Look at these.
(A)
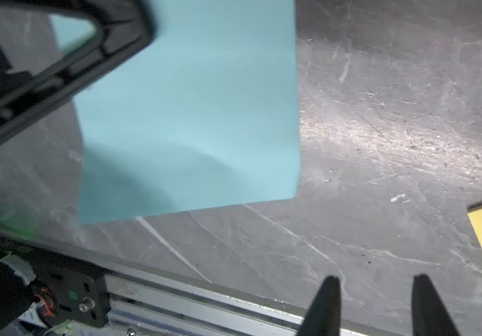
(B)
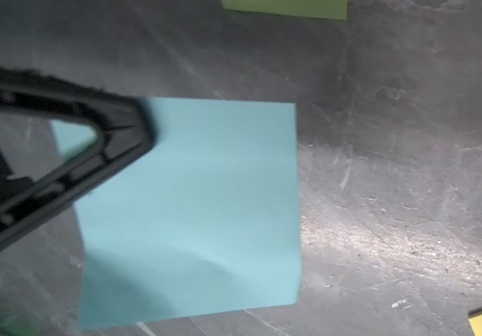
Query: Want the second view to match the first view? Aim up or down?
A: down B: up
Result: A
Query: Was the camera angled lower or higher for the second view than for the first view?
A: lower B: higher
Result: B
